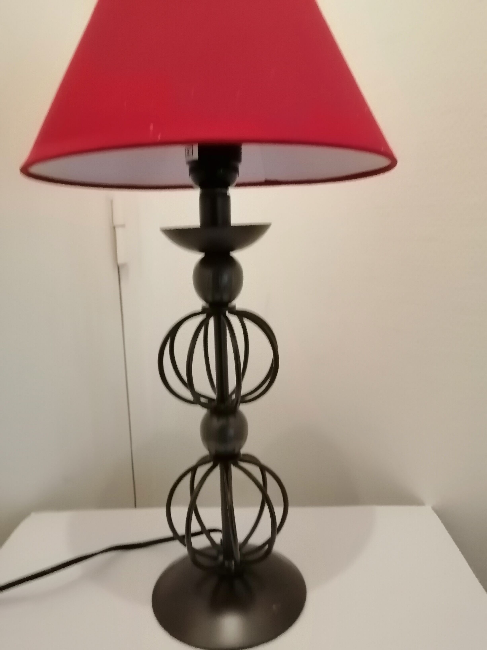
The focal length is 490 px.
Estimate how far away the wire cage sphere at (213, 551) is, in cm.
46.6
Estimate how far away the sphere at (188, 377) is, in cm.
43.7
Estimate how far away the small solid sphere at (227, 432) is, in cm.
45.1
